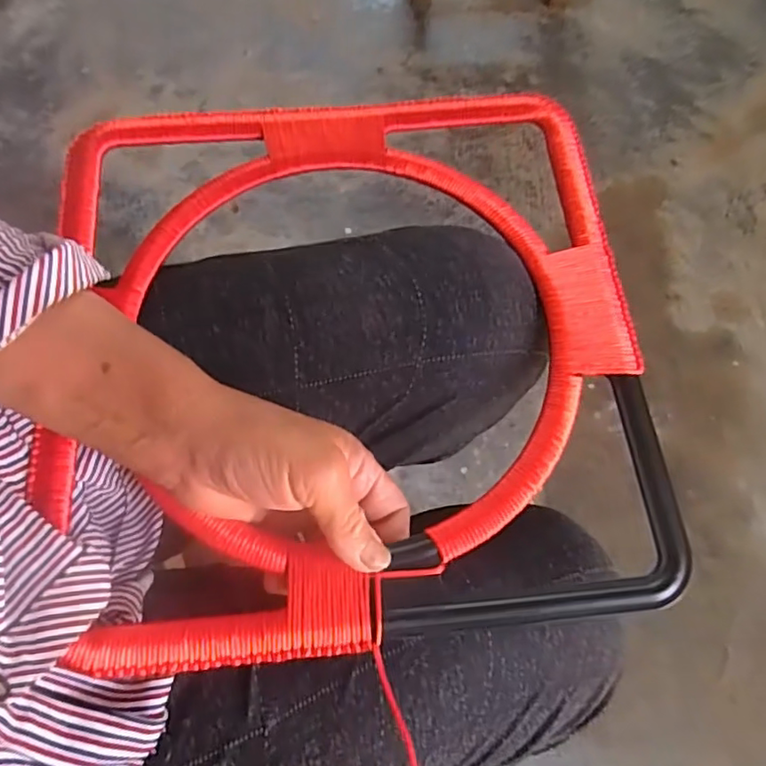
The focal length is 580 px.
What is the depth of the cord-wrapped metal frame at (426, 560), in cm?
33.5
